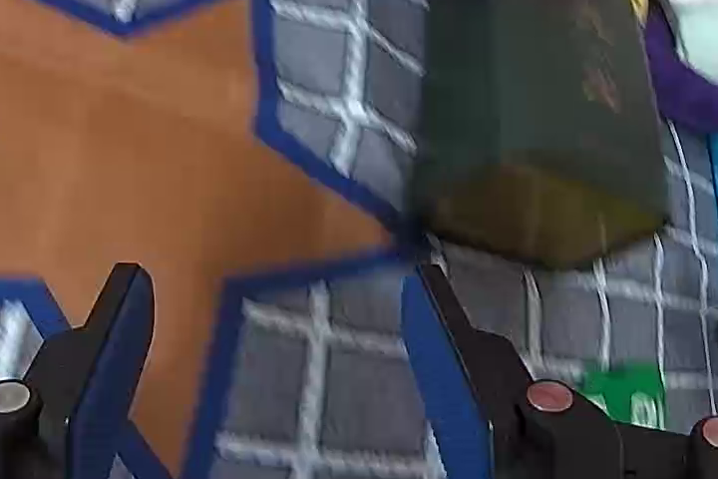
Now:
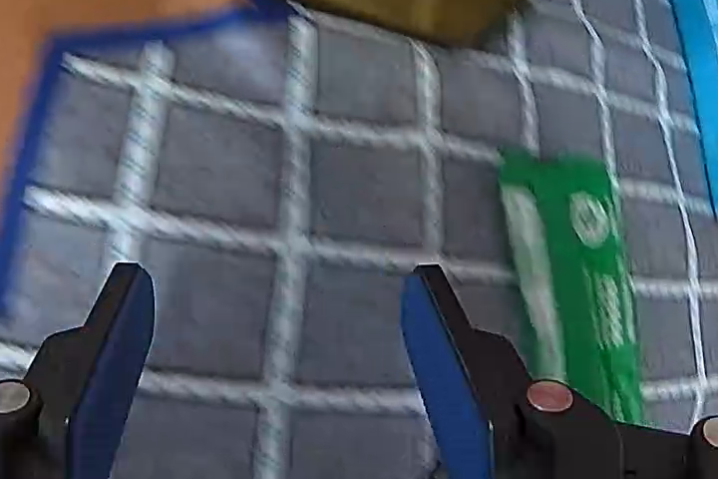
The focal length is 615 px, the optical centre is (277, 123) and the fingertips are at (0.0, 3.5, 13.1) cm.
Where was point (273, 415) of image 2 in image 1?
out of view
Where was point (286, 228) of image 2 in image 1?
[428, 455]
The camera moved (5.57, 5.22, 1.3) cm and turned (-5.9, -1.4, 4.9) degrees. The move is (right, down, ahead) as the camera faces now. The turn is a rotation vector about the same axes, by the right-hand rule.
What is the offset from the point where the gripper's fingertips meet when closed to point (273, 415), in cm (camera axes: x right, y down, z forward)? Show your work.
In image 1: out of view, so can't triangulate
Depth ≈ 14.1 cm
Right of the camera ≈ -0.1 cm
Down from the camera ≈ 7.3 cm
Offset = (right, down, depth) − fingertips = (-0.1, 7.3, 14.1) − (0.0, 3.5, 13.1) = (-0.1, 3.8, 1.0) cm
If I closed now, would that point be between the fingertips? no
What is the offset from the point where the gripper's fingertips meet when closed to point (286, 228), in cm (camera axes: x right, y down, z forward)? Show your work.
In image 1: (428, 455)
Lens distortion: too large to triangulate
Depth ≈ 16.2 cm
Right of the camera = (x − centre x) × depth / focal length = (286 − 277) × 16.2 / 615 = 0.2 cm
Down from the camera = (y − centre y) × depth / focal length = (228 − 123) × 16.2 / 615 = 2.8 cm
Offset = (right, down, depth) − fingertips = (0.2, 2.8, 16.2) − (0.0, 3.5, 13.1) = (0.2, -0.7, 3.1) cm
If I closed now, would that point be between the fingertips? no
